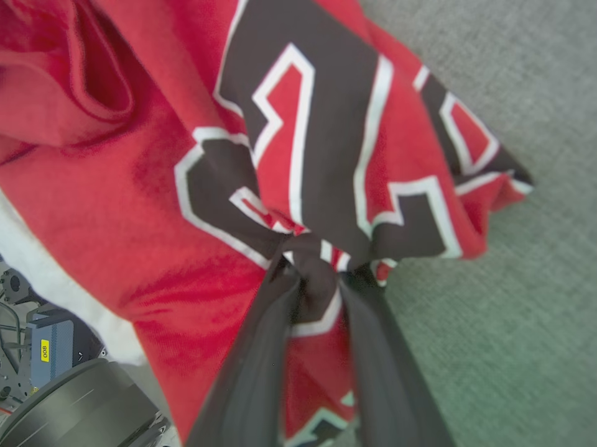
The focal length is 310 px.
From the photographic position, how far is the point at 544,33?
0.206ft

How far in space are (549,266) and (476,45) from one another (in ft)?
0.181

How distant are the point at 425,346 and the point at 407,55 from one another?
0.249 feet

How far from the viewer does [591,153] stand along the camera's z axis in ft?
0.205

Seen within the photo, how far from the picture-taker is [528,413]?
0.074m

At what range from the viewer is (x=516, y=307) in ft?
0.234

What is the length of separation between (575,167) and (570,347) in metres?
0.043

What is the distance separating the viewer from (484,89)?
0.068 metres

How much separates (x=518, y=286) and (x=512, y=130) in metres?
0.038

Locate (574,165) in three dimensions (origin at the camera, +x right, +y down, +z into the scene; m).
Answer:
(0.063, -0.013, 0.064)

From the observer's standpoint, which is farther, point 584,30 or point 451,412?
point 451,412

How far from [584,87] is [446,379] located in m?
0.078

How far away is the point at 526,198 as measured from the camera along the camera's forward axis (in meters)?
0.068

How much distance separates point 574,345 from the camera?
0.068 m

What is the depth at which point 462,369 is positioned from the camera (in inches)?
3.07

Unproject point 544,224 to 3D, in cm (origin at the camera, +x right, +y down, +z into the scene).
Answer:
(5.8, 0.0, 6.7)

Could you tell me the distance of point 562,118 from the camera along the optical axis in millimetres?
63

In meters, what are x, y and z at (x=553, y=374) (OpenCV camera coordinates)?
(0.063, 0.038, 0.070)

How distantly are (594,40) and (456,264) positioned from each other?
0.193 feet
